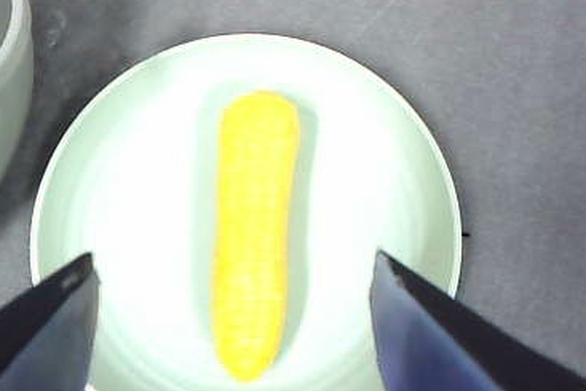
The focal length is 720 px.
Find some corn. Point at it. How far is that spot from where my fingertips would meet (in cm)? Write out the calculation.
Where the fingertips would meet: pixel (235, 270), depth ≈ 13.4 cm
Corn: pixel (261, 118), depth ≈ 33.6 cm
Forward = object depth - fingertip depth = 33.6 - 13.4 = 20.2 cm
Right of the fingertips ≈ 1.2 cm
Down from the fingertips ≈ -3.2 cm
Straight-line distance = sqrt(forward^2 + right^2 + down^2) = sqrt(20.2^2 + 1.2^2 + (-3.2)^2) = 20.5 cm
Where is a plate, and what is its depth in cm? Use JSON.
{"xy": [130, 181], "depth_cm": 36.7}
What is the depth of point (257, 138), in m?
0.333
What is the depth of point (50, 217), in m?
0.345
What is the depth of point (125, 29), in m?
0.405
